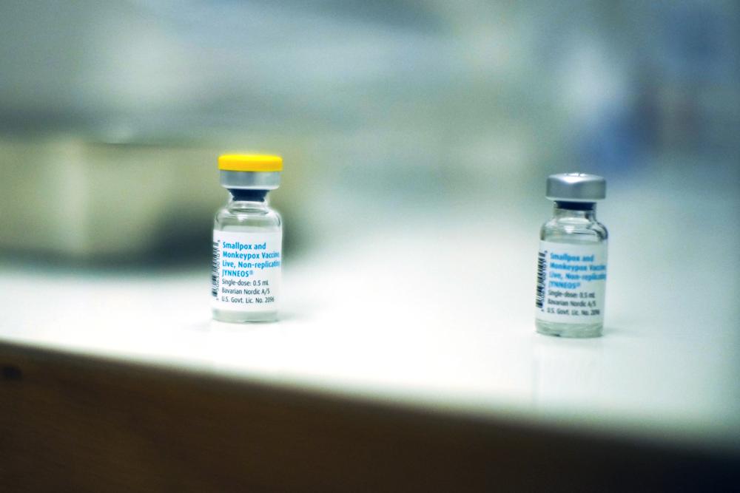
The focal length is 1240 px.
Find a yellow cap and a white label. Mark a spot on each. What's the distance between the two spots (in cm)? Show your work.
Yellow cap: at (249, 162), depth ≈ 29.5 cm
White label: at (571, 282), depth ≈ 28.6 cm
Gap in the image plane ≈ 8.0 cm
Depth gap = 29.5 - 28.6 = 0.9 cm
Distance = √(gap in the image plane² + depth gap²) = √(8.0² + 0.9²) = 8.1 cm
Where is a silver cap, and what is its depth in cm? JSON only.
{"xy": [576, 187], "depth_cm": 28.5}
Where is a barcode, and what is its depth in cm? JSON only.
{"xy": [540, 280], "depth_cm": 29.2}
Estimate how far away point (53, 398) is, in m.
0.256
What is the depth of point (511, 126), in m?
0.390
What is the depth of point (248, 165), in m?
0.295
